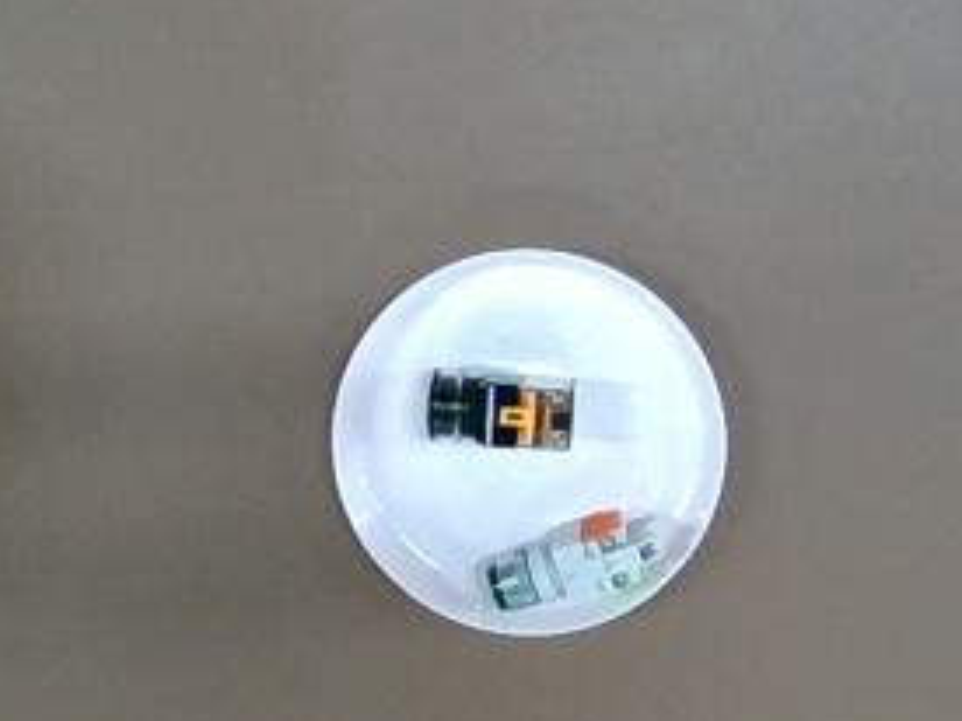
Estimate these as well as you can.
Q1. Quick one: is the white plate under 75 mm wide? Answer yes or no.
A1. no

